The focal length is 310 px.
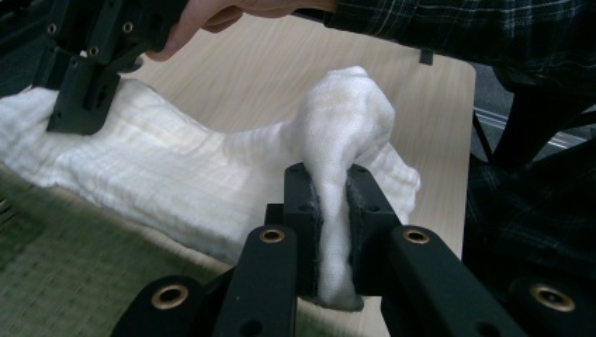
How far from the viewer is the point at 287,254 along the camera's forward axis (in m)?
0.065

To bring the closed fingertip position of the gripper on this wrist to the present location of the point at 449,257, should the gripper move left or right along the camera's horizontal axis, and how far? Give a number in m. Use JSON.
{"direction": "right", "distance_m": 0.022}

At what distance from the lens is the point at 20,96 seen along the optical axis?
150mm

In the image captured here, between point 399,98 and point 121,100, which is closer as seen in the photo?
point 121,100

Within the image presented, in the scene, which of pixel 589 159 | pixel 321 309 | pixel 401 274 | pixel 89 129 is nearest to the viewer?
pixel 401 274

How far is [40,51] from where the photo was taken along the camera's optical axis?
151.6 centimetres

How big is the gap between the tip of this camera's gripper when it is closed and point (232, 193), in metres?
0.049

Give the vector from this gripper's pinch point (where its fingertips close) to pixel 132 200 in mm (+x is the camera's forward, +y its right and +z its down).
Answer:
(35, -90, 8)

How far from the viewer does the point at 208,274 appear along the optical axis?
292mm

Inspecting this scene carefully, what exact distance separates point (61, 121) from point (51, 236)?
0.218 meters

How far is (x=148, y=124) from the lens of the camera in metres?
0.170

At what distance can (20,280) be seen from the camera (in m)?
0.276

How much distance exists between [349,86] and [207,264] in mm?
248

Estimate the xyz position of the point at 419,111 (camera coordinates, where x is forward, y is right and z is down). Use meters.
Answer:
(0.444, 0.177, -0.083)

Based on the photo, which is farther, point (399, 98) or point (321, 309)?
point (399, 98)

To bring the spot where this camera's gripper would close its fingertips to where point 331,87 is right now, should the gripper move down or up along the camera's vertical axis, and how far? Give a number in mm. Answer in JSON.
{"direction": "up", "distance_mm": 38}

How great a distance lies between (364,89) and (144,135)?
0.124 meters

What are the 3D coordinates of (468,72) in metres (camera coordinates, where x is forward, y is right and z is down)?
(0.505, 0.284, -0.161)

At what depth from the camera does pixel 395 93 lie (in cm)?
46.4

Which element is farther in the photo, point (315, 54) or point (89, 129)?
point (315, 54)

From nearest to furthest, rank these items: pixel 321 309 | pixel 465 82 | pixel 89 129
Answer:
pixel 89 129 → pixel 321 309 → pixel 465 82

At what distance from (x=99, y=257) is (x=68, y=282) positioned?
0.100ft

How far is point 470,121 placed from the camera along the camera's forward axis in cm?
43.8

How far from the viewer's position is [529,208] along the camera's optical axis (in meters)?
0.404

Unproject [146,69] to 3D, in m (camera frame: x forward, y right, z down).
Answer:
(0.464, -0.231, -0.152)

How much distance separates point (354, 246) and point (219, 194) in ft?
0.258

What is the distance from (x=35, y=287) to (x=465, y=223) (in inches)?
20.45
